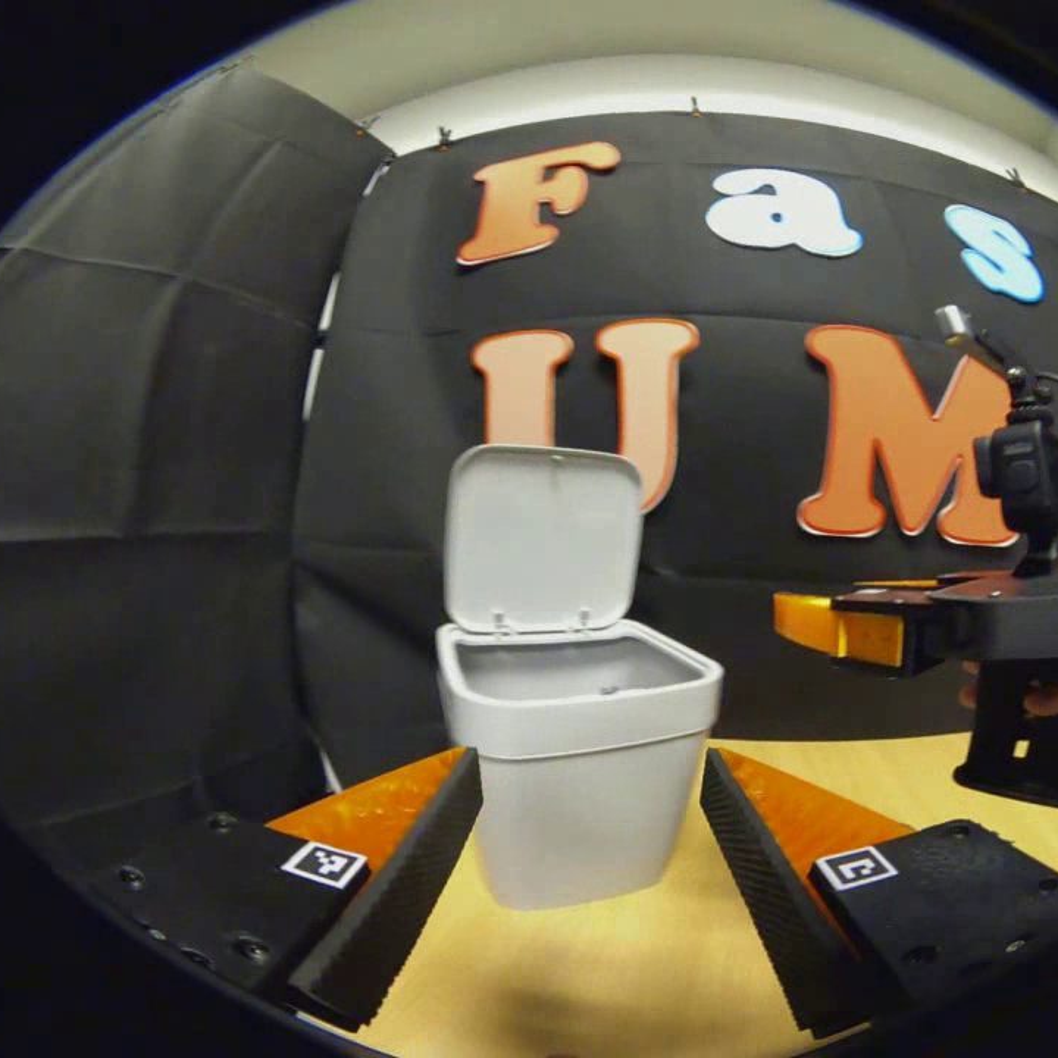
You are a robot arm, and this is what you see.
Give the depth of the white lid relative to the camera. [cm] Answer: about 49.8cm
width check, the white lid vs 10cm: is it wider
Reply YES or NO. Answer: YES
